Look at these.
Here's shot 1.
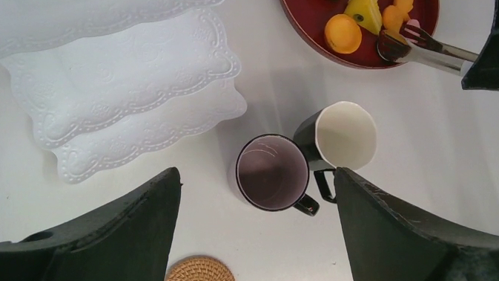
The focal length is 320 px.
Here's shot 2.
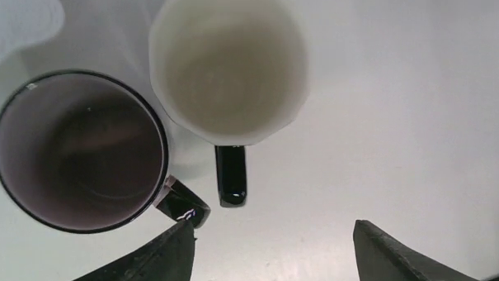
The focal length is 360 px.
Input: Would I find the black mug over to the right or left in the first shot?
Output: right
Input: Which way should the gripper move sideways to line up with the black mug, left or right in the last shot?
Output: left
